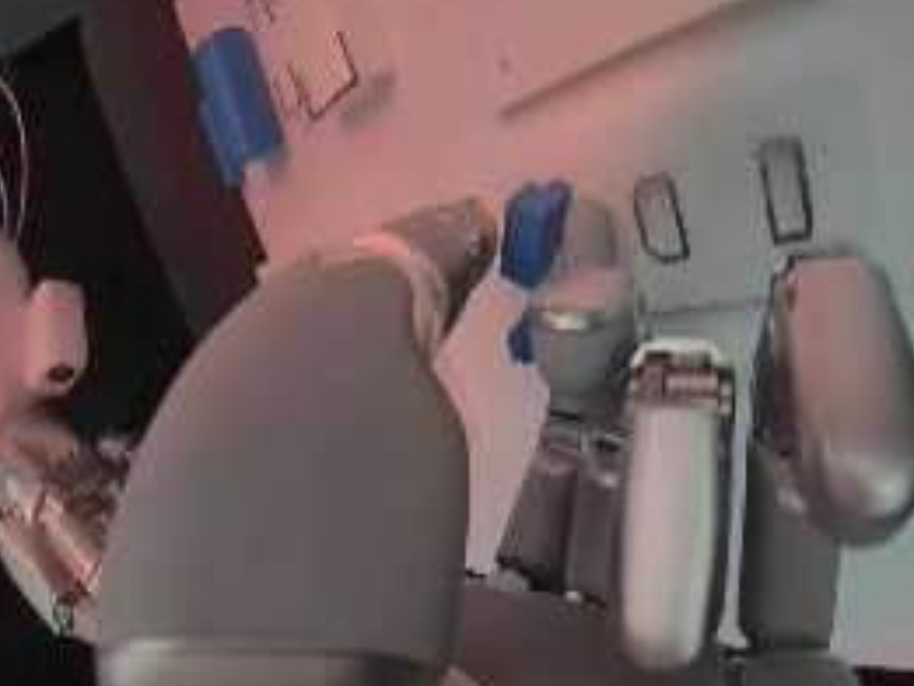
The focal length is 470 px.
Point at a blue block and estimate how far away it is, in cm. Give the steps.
Location: (236, 103)
Endpoints: (213, 35), (252, 159)
Size in the image = sqrt((252 - 213)**2 + (159 - 35)**2) = 130 px
True size ~ 5.9 cm
Distance from the camera = focal length * true size / size in the image = 470 * 5.9 / 130 = 21.3 cm
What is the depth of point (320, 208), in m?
0.25
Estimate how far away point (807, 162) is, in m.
0.10
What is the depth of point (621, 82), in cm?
13.1
